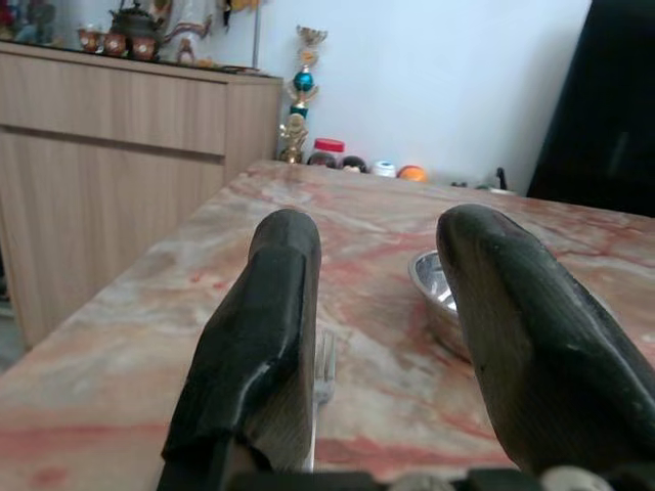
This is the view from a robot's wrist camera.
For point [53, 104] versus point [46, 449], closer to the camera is point [46, 449].
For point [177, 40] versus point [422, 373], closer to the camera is point [422, 373].
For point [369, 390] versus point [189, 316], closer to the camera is point [369, 390].
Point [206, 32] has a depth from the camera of 112 cm.
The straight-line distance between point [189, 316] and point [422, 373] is 17 cm.
